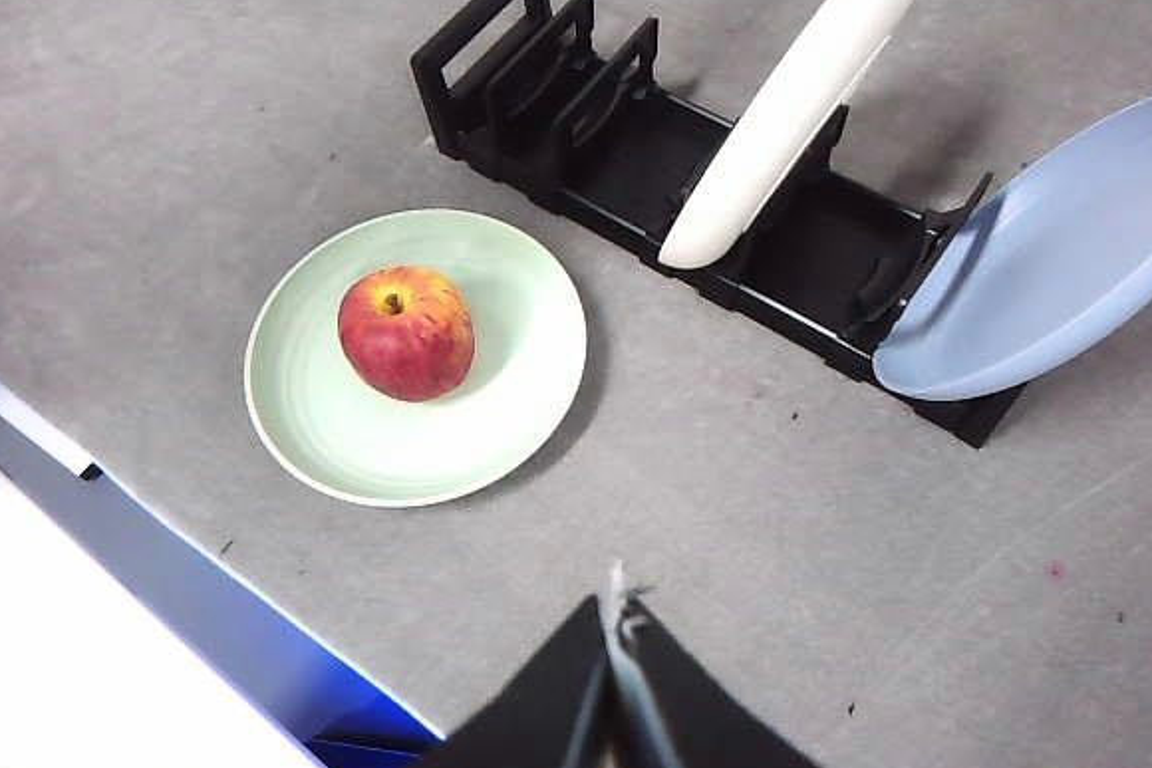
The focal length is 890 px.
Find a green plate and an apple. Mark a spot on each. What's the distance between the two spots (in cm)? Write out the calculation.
Green plate: pixel (366, 447), depth ~ 51.5 cm
Apple: pixel (406, 330), depth ~ 47.2 cm
Difference across the image ~ 7.0 cm
Depth difference = 51.5 - 47.2 = 4.3 cm
Straight-line distance = sqrt(difference across the image**2 + depth difference**2) = sqrt(7.0**2 + 4.3**2) = 8.2 cm
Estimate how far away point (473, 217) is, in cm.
55.4
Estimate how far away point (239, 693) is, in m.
0.468
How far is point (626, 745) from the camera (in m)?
0.108
